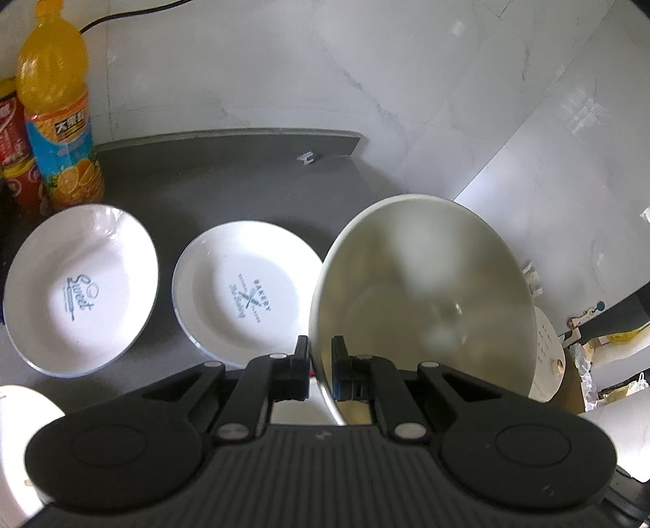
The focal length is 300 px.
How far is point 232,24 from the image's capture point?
25.2 centimetres

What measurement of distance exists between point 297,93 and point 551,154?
707 millimetres

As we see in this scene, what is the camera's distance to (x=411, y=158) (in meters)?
0.645

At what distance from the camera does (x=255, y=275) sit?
34.0 cm

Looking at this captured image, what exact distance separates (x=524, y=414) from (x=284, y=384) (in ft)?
0.250

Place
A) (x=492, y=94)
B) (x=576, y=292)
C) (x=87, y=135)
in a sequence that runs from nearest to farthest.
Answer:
(x=87, y=135), (x=492, y=94), (x=576, y=292)

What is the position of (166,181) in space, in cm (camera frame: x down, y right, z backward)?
(-12.5, -21.6, -37.1)

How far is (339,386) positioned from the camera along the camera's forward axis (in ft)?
0.336

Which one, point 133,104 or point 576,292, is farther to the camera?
point 576,292

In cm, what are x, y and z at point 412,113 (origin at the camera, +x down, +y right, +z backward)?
(-30.4, 17.6, -50.9)

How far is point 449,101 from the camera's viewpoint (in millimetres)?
507

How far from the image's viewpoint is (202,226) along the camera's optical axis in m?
0.356

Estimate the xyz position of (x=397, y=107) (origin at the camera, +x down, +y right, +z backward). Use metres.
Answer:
(-0.299, 0.138, -0.482)

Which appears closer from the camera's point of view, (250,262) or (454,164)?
(250,262)

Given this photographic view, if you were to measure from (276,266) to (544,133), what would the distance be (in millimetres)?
814

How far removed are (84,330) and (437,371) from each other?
0.323 metres

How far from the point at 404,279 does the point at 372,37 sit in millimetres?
368

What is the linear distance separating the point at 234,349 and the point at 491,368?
0.227 meters

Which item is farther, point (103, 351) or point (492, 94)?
point (492, 94)

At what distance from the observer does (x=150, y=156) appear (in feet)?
1.149

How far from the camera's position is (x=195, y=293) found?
29.6cm

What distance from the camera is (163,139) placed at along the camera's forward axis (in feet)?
1.133

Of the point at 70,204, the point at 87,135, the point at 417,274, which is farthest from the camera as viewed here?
the point at 70,204
